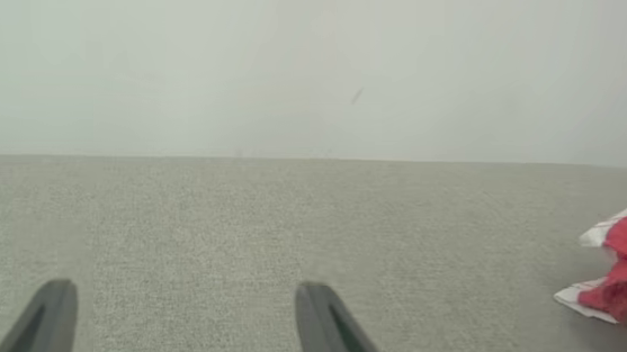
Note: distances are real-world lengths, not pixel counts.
(1) Can you measure the point at (558, 186) to the point at (44, 77)?
Solution: 47.9 centimetres or so.
(2) how far away is the point at (339, 61) from the camera in this shot
Solution: Close to 64.1 centimetres.
(3) Order the point at (333, 312) and the point at (44, 77) by distance to the camera: which is closest?
Solution: Going with the point at (333, 312).
(4) Does the camera see the point at (404, 326) at a greater distance than the point at (558, 186)?
Solution: no
(5) Give me the depth of the point at (44, 232).
Solution: Estimated at 29.0 centimetres.
(6) In this picture, how far from the camera is the point at (324, 176)?
Solution: Roughly 42.9 centimetres.
(7) Say how far the point at (339, 61) is from the point at (404, 326).
Solution: Around 42.0 centimetres, point to point.
